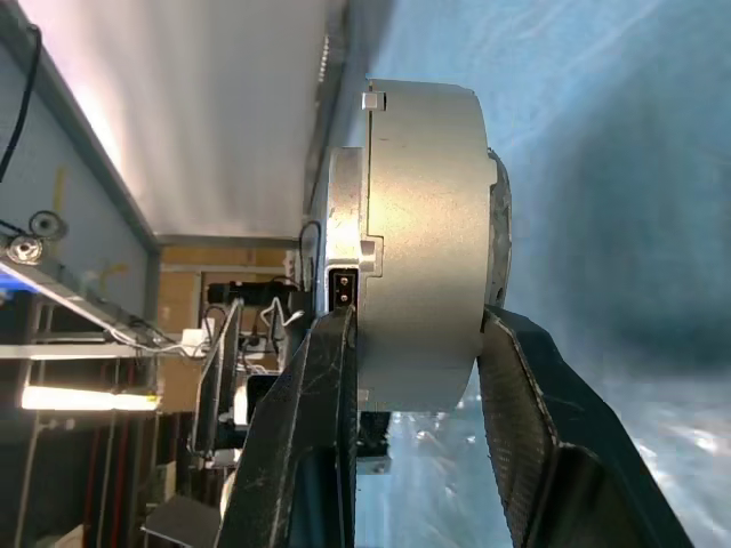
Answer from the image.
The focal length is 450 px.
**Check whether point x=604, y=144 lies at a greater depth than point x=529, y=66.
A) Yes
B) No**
B) No

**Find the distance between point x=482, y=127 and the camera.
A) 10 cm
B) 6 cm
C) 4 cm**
A) 10 cm

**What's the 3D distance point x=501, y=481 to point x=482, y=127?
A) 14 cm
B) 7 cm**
B) 7 cm

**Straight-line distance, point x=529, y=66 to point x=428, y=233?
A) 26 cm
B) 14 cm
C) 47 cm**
B) 14 cm

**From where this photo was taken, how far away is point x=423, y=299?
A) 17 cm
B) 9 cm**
B) 9 cm

